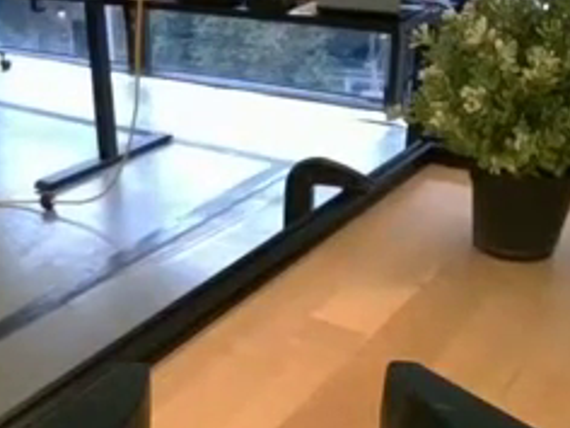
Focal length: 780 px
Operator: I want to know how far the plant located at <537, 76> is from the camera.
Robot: around 56.4 centimeters
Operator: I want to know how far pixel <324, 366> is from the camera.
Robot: around 50.4 centimeters
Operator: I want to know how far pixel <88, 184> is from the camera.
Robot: around 308.0 centimeters
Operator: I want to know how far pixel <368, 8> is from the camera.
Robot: around 220.6 centimeters
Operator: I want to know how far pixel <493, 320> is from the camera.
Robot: around 56.3 centimeters
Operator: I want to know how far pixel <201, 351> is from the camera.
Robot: around 51.3 centimeters
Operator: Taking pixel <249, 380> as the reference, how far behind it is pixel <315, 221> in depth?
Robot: around 20.1 centimeters
